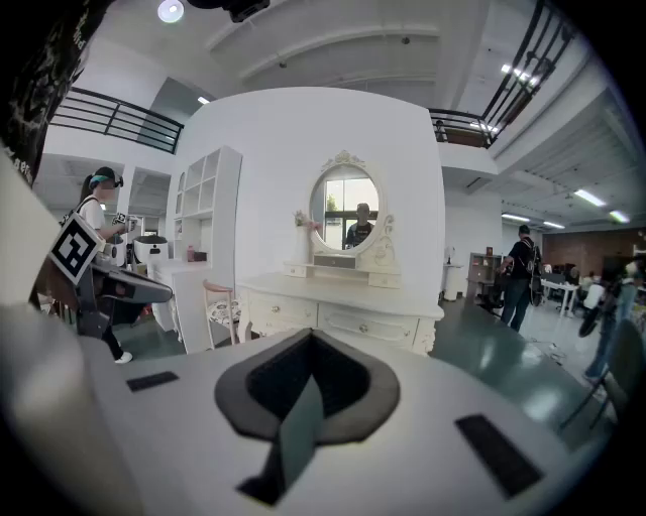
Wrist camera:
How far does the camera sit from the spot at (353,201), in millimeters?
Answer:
953 millimeters
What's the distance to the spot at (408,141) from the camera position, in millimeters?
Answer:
764 millimeters
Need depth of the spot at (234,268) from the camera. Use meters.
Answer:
1.400 meters
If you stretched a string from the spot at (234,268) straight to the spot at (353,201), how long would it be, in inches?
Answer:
49.0 inches
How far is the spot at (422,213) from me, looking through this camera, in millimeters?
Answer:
785 millimeters
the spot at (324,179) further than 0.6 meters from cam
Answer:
yes
